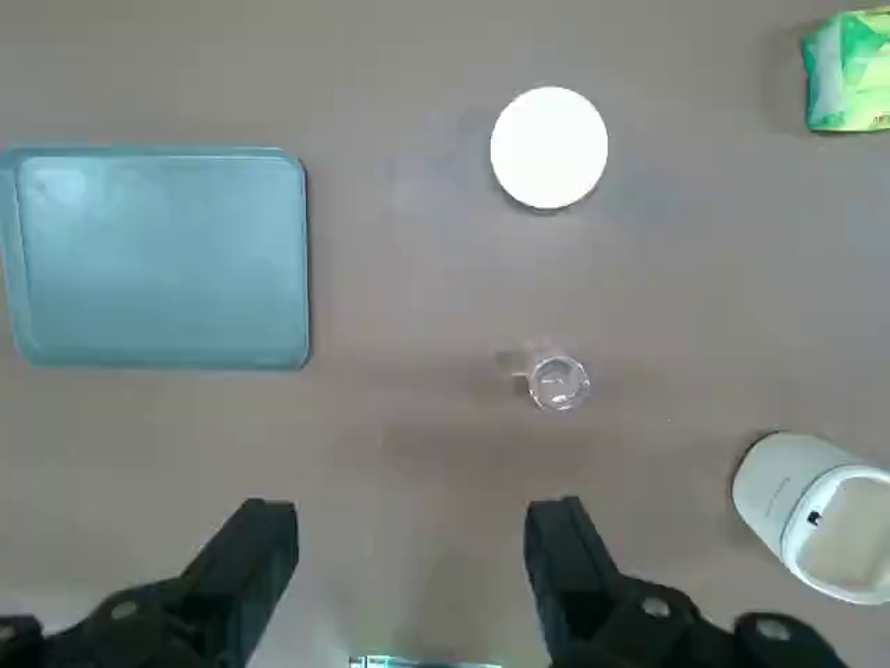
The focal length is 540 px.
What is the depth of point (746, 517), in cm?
60.7
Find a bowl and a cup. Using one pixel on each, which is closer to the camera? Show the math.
Bowl: at (551, 149), depth ≈ 55.6 cm
Cup: at (559, 382), depth ≈ 63.0 cm
Depths: 55.6 < 63.0
Closer to the camera: bowl
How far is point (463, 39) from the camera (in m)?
0.573
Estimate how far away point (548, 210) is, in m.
0.599
